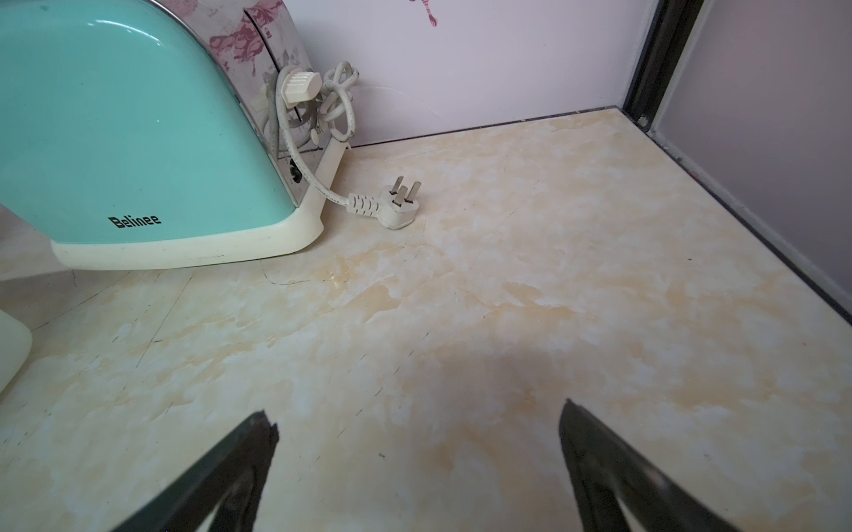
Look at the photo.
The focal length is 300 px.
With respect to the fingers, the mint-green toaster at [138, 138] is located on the left.
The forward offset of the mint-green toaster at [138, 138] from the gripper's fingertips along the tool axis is 15.1cm.
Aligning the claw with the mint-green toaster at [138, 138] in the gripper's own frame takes 19.2cm left and 6.5cm up.
